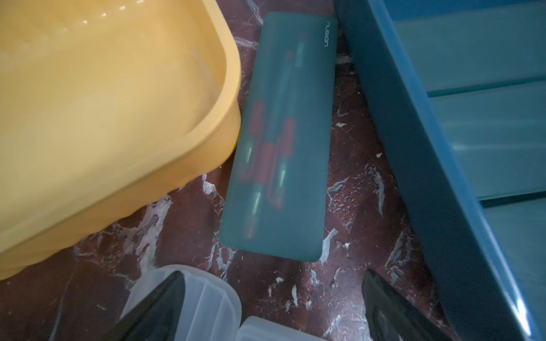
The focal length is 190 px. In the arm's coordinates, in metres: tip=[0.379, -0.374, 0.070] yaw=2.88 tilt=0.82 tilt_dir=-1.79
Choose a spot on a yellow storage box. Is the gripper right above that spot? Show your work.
Yellow storage box: pixel (120, 75)
Where the gripper would land: (276, 265)
Offset right in the picture ≈ -0.157 m
Offset up in the picture ≈ 0.167 m
Picture right, in the arm's axes = (cos(yaw), sin(yaw)) = (cos(2.88), sin(2.88)) = (-0.966, 0.259)
Picture up, in the arm's axes = (-sin(yaw), cos(yaw)) = (-0.259, -0.966)
Move = offset right × picture right + offset up × picture up = -0.157 × (-0.966, 0.259) + 0.167 × (-0.259, -0.966) = (0.108, -0.202) m
New position = tip + move = (0.379, -0.374) + (0.108, -0.202) = (0.487, -0.576) m
Distance to move = √(0.108² + (-0.202)²) = 0.229 m
Lined up (within 0.02 m)? 0.229 ≥ 0.02, so no
